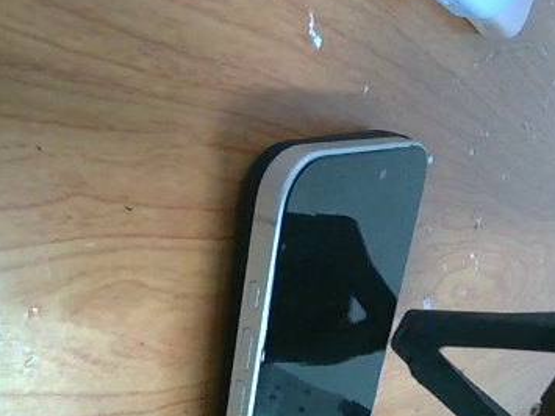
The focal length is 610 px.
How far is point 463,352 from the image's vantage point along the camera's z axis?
354 millimetres

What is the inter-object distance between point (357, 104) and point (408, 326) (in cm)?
7.5

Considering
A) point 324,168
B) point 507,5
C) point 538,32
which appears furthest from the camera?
point 538,32

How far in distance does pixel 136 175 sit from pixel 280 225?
3.5 cm

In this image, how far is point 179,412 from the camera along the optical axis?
15.8cm

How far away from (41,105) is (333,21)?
8.9cm

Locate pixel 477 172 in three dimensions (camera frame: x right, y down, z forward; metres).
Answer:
(0.090, -0.016, 0.283)

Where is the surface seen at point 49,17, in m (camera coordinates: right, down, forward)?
(-0.038, -0.032, 0.101)

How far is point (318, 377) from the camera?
0.581ft

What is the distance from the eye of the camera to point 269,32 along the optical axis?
147 mm

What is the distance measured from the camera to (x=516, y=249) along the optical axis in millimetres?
374

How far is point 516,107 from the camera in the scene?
0.301 meters

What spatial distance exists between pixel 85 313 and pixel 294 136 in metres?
0.073

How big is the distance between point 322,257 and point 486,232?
0.187m

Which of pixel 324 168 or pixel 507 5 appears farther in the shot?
pixel 507 5

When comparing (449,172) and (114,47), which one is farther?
(449,172)

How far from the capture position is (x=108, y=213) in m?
0.122

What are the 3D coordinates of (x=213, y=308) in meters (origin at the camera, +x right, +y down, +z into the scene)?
(-0.017, 0.026, 0.158)

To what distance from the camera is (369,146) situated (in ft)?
0.522

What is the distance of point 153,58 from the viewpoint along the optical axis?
121 mm

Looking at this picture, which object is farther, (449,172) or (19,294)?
(449,172)

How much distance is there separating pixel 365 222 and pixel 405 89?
0.202 ft

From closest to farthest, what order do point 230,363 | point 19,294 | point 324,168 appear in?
point 19,294 < point 324,168 < point 230,363
